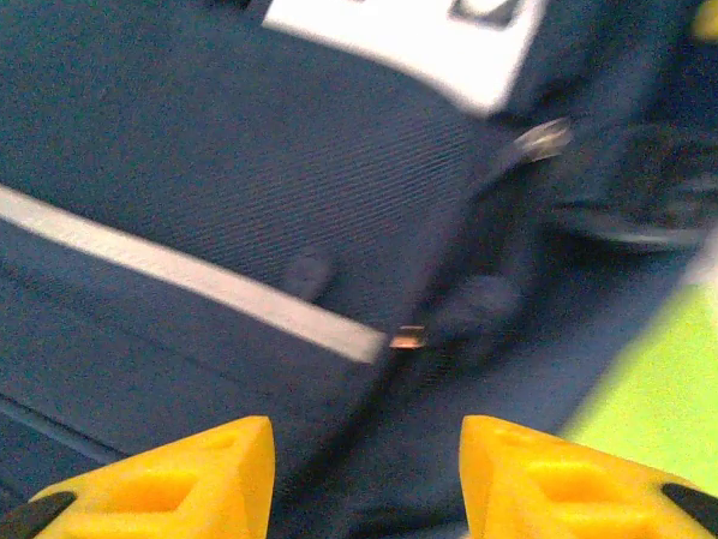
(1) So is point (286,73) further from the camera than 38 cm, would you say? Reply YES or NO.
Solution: NO
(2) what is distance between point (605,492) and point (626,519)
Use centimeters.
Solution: approx. 0.9 cm
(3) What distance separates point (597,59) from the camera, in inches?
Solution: approx. 7.0 in
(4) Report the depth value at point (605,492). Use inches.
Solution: approx. 2.6 in
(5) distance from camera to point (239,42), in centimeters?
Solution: approx. 19.4 cm
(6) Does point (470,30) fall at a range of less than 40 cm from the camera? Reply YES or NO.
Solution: YES
